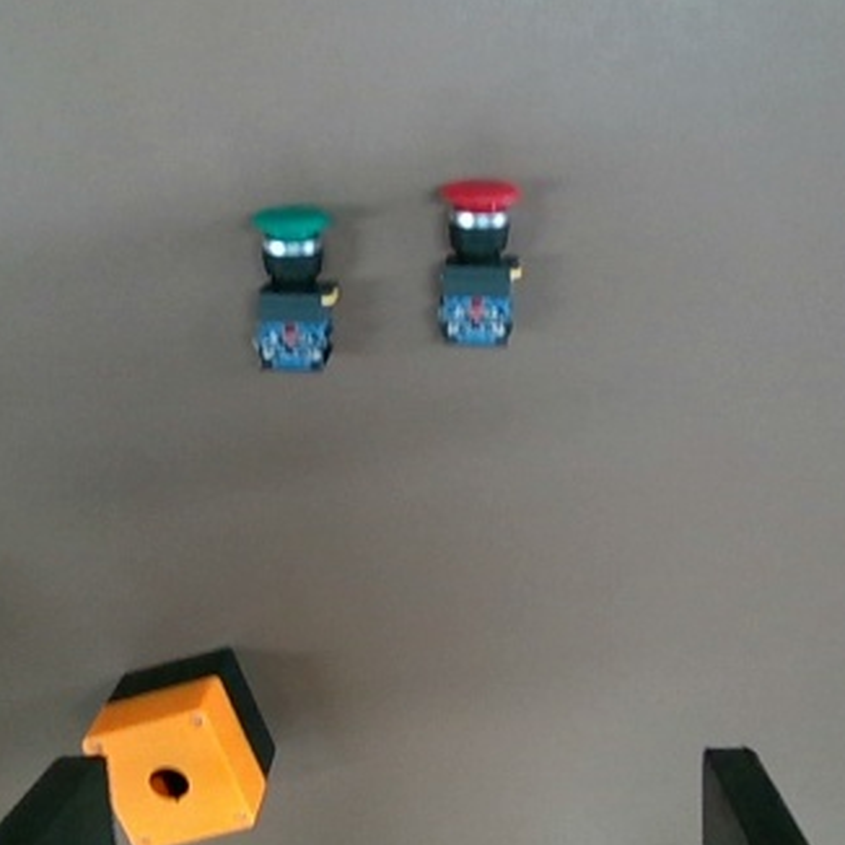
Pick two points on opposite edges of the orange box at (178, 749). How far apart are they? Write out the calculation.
Physical size ≈ 10.0 cm
Edges: (157, 666), (202, 839)
Size in the image = √((202 − 157)² + (839 − 666)²) = 179 px
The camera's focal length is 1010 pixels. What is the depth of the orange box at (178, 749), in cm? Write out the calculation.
Distance = focal length × physical size ÷ size in the image = 1010 × 10.0 ÷ 179 = 56.4 cm
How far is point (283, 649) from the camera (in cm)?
58.7
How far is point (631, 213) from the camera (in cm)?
50.6
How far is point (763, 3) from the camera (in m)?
0.474
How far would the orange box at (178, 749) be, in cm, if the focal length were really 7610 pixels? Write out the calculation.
Distance = focal length × physical size ÷ size in the image = 7610 × 10.0 ÷ 179 = 425.1 cm
